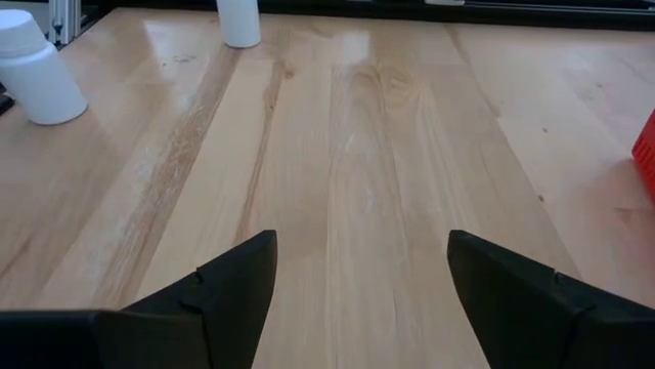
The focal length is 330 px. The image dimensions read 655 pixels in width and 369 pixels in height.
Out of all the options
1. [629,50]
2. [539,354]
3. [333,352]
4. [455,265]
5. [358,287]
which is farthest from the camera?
[629,50]

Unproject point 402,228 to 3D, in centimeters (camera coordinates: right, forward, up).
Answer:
(4.4, 19.7, -2.5)

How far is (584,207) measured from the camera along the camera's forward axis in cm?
21.4

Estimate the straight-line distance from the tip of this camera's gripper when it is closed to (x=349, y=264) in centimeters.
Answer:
7.4

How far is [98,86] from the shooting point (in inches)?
11.55

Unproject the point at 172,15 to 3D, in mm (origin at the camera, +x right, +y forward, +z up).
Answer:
(-195, 408, 213)

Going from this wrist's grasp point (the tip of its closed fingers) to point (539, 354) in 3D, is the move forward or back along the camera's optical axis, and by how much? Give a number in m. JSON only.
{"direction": "back", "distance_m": 0.043}

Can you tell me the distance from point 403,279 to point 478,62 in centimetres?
28.2

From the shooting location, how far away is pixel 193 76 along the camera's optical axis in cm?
31.0

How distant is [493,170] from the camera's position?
0.235m

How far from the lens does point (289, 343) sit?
150 millimetres

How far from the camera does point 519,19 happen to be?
0.420 meters

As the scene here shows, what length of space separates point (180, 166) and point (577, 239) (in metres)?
0.258

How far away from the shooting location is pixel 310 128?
261 mm

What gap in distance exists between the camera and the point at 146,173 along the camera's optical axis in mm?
221

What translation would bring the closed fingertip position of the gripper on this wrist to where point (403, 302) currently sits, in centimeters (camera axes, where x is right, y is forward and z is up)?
(2.7, 5.6, -4.0)

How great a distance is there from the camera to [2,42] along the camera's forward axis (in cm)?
21.0

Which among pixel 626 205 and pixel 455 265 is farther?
pixel 626 205

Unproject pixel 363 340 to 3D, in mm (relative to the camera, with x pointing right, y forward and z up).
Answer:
(16, 152, -71)

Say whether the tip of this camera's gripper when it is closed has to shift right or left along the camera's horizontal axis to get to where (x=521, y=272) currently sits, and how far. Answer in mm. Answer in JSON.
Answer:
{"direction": "right", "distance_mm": 32}

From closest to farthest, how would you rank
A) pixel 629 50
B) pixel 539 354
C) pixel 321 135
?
pixel 539 354 < pixel 321 135 < pixel 629 50

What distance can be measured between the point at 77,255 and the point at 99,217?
26 millimetres

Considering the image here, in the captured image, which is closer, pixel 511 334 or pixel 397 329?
pixel 511 334

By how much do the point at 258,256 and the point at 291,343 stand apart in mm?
84

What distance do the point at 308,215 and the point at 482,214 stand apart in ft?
0.359
